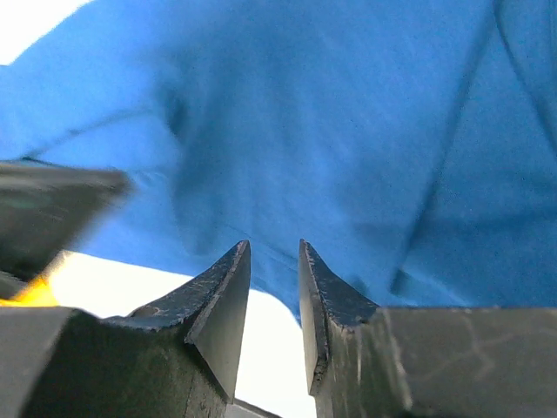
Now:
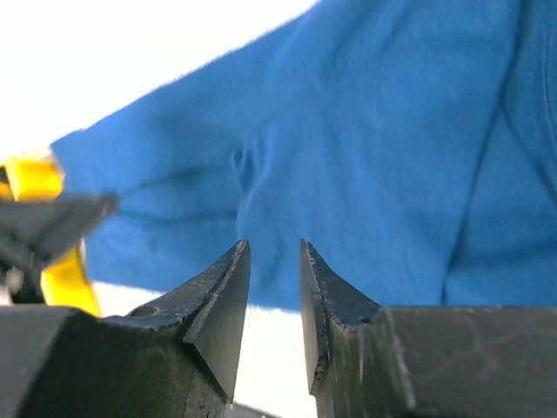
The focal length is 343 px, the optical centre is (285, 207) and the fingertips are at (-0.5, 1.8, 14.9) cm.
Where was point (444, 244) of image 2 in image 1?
[404, 211]
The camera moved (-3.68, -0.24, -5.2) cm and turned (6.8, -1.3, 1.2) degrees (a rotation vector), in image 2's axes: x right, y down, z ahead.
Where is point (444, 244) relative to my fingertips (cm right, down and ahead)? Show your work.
Match in image 1: (404, 211)
Lens distortion: small
Without the rotation = (404, 211) rotated by (-6.8, 1.3, -1.2) degrees = (414, 250)
Parallax in x = 414 - 444 = -30 px
Pixels from centre = 414 - 285 = 129 px
Depth = (focal length · move right - pixels from centre · move ahead) / parallax = (343 · (-3.68) - 129 · (-5.2)) / (-30) = (-1262.24 - (-670.8)) / (-30) = -591.44 / (-30) = 19.7 cm
Right of the camera = (x - centre x) · depth / focal length = (444 - 285) · 19.7 / 343 = 9.1 cm
Down from the camera = (y - centre y) · depth / focal length = (244 - 207) · 19.7 / 343 = 2.1 cm
From the fingertips = (right, down, depth) - fingertips = (9.1, 2.1, 19.7) - (-0.5, 1.8, 14.9) = (9.6, 0.3, 4.8) cm
If I closed now, would that point be between the fingertips? no
